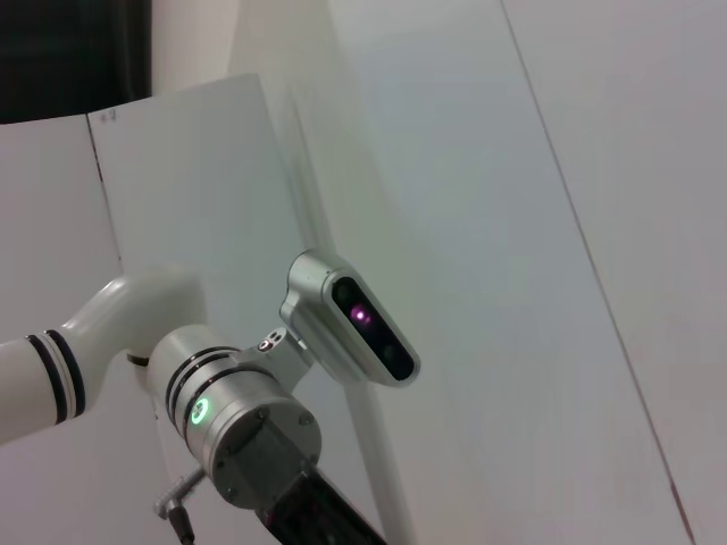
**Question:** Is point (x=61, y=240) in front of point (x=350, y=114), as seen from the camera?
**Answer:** No

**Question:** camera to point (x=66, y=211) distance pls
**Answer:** 1.38 metres

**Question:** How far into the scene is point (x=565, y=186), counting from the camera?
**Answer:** 0.63 metres

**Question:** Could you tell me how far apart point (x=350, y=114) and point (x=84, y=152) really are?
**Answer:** 0.65 metres

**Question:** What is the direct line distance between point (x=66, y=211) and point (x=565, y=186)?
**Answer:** 1.08 metres

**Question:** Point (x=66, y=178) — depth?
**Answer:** 1.39 metres

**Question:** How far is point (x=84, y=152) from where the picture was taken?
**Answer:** 1.41 metres

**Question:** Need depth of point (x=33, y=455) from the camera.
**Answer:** 1.28 metres

